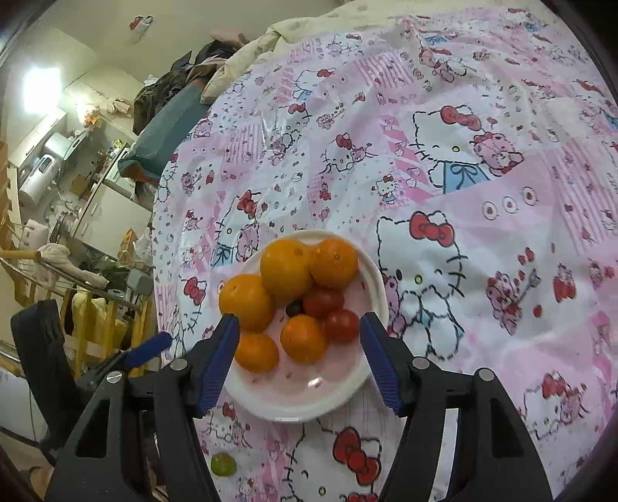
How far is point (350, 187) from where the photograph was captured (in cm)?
26.1

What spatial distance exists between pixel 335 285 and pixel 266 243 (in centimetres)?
12.7

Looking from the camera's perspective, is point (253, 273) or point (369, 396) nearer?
point (369, 396)

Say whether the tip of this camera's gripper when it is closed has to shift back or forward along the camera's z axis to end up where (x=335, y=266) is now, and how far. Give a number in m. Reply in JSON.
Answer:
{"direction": "forward", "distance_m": 0.069}

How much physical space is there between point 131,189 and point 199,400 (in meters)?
2.825

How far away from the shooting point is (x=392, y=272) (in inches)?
7.73

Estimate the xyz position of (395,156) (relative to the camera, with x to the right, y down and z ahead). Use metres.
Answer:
(0.110, -0.115, 0.240)

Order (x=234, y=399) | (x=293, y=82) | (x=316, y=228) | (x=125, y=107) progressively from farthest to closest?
(x=125, y=107)
(x=293, y=82)
(x=316, y=228)
(x=234, y=399)

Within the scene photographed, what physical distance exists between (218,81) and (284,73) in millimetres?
338

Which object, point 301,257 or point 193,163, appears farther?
point 193,163

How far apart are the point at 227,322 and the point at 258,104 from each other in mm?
537

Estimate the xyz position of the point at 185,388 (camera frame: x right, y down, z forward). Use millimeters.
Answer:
(-39, 45, 65)

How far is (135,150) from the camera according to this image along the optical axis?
1.319 feet

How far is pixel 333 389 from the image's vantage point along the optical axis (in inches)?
6.83

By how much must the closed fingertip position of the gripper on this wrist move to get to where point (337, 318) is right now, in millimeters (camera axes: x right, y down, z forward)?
(30, 15, 64)

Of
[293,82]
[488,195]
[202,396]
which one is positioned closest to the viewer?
[202,396]

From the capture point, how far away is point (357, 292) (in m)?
0.211

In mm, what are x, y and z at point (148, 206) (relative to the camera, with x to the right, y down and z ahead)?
(-571, -193, 759)

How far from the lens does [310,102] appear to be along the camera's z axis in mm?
358

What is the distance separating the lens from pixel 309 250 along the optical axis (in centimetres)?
23.2

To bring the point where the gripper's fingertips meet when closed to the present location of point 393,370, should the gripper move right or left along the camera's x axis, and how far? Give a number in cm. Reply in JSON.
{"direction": "right", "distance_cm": 3.2}

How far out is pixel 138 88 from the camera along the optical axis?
202.5 cm

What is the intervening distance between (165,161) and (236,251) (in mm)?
337

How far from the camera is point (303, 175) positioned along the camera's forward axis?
0.971ft

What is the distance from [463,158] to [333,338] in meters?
0.217

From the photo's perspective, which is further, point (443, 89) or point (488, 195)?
point (443, 89)

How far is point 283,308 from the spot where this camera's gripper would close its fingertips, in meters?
0.135
